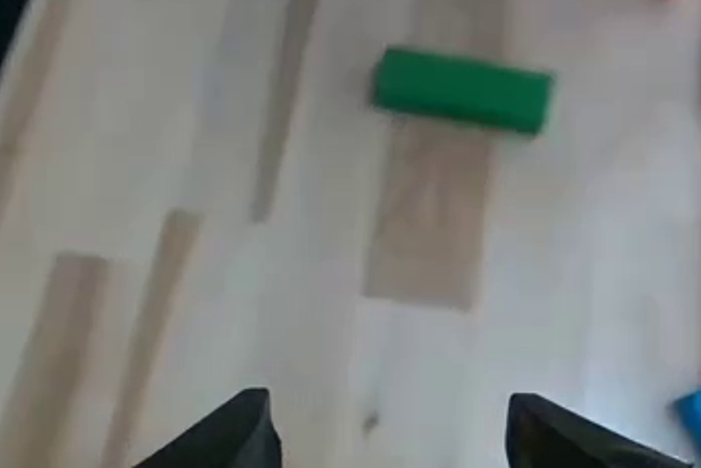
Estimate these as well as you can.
**Teleop here, how wide is the green bar at (432,86) so I can set the jaws? Answer in mm.**
26

**Say the depth of the green bar at (432,86). Answer in mm.**
279

**What's the real length of the green bar at (432,86), longest dimension? Answer in mm.**
74

